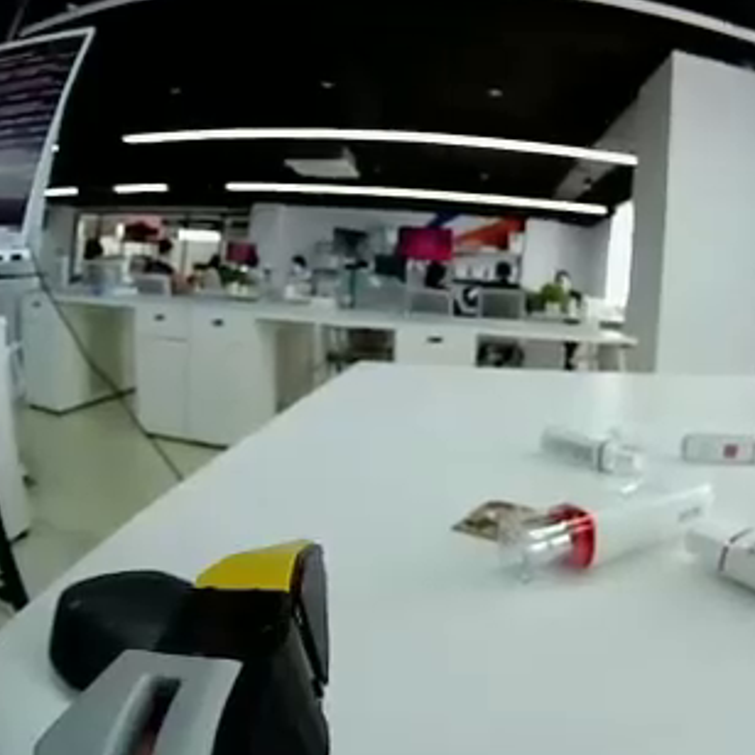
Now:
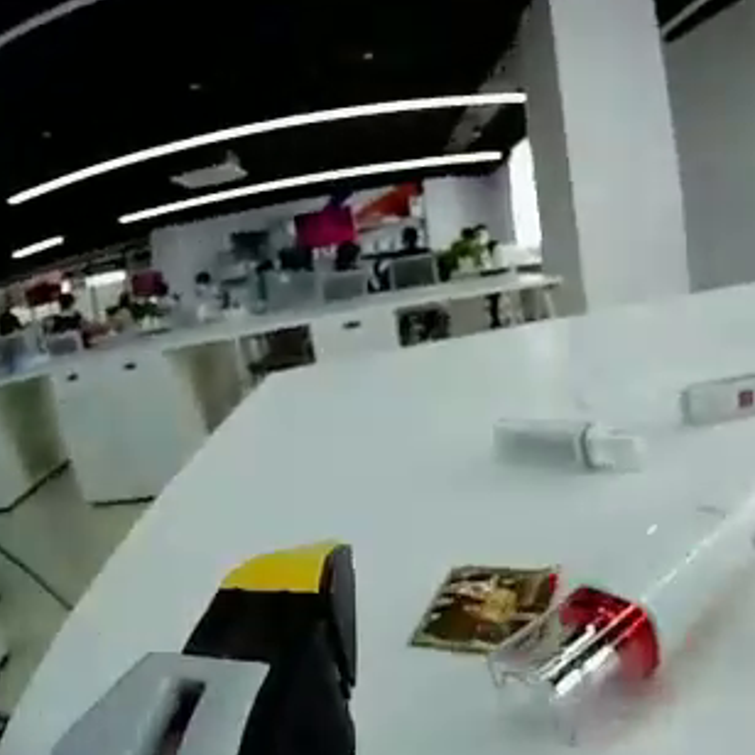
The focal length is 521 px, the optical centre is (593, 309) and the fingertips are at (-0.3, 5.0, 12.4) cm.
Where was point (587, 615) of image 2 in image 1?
[564, 516]
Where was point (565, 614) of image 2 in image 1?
[550, 513]
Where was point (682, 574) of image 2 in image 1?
[623, 518]
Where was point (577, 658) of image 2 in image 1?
[549, 535]
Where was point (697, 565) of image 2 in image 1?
[635, 516]
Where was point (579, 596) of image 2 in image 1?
[562, 507]
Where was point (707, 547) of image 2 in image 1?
[644, 509]
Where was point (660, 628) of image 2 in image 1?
[601, 537]
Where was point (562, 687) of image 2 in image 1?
[535, 545]
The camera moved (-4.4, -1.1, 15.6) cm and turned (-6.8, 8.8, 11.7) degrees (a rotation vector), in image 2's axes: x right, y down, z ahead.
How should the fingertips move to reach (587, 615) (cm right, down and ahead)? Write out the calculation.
Match in image 1: (564, 516)
Lens distortion: too large to triangulate
Estimated depth ≈ 16.8 cm
Right of the camera ≈ -0.2 cm
Down from the camera ≈ 11.3 cm
Offset = (right, down, depth) − fingertips = (-0.2, 11.3, 16.8) − (-0.3, 5.0, 12.4) = (0.1, 6.3, 4.4) cm
Would the fingertips close on that exact spot? no
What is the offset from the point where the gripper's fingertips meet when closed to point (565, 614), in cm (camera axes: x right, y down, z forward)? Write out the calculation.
Match in image 1: (550, 513)
Lens distortion: too large to triangulate
Estimated depth ≈ 17.2 cm
Right of the camera ≈ -1.1 cm
Down from the camera ≈ 11.5 cm
Offset = (right, down, depth) − fingertips = (-1.1, 11.5, 17.2) − (-0.3, 5.0, 12.4) = (-0.8, 6.5, 4.8) cm
Would the fingertips close on that exact spot? no
